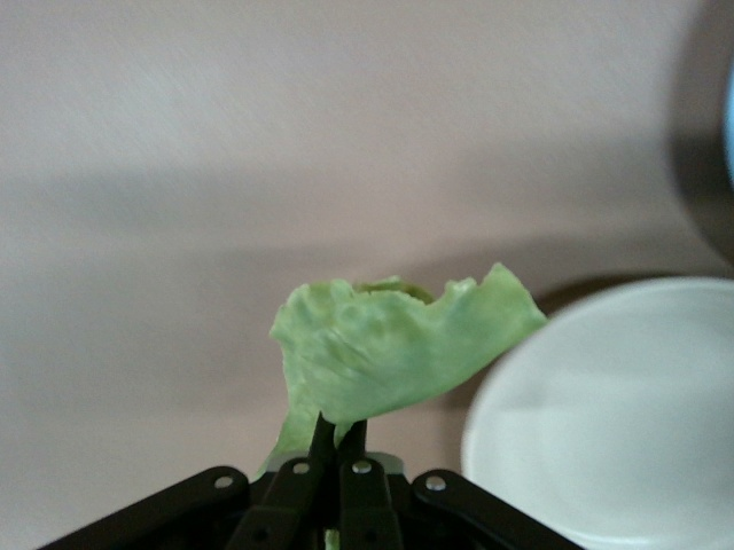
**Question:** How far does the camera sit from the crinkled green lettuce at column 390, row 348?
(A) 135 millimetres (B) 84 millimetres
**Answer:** A

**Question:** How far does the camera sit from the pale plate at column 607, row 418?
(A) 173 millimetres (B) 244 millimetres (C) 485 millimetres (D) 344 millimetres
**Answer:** B

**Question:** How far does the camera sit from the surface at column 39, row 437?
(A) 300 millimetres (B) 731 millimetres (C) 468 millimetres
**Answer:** A

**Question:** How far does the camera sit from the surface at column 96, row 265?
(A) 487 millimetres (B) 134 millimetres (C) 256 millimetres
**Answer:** C

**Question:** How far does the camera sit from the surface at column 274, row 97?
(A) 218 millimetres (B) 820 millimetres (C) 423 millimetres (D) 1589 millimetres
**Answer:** A

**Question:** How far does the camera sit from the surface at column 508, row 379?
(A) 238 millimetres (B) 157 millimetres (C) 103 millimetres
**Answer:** A

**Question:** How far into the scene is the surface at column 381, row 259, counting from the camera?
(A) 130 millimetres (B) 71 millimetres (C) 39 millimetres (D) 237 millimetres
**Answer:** D

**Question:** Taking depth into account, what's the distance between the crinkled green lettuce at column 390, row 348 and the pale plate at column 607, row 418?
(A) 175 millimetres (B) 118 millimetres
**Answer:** A

